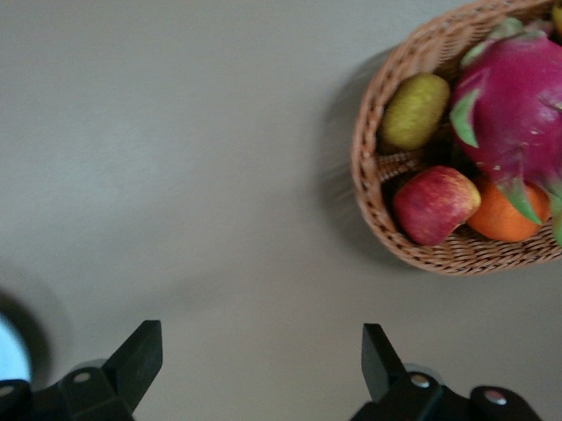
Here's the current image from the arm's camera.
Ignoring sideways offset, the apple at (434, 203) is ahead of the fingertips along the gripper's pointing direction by 5 inches.
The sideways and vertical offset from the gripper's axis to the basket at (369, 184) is 3 inches to the right and 3 inches up.
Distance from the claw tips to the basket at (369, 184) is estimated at 7 inches.
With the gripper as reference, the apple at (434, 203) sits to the right.
